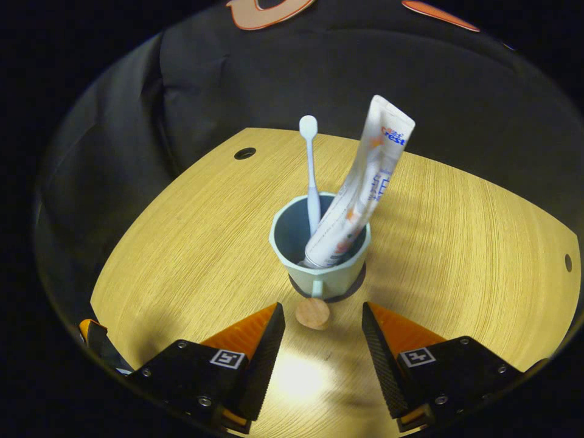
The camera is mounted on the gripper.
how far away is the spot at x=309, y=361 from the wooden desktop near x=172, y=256 26.2 cm
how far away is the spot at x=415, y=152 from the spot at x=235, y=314 44.4 cm
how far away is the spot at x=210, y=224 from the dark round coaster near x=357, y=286 24.0 cm
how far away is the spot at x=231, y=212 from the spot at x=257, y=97 35.2 cm
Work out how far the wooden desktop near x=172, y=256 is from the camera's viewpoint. 27.0 cm
